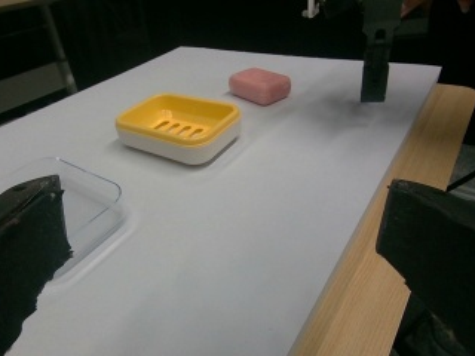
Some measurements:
**Question:** How long is the pink soap bar physically? A rough figure will do. Tell me briefly.
**Answer:** I'd say 82 mm.

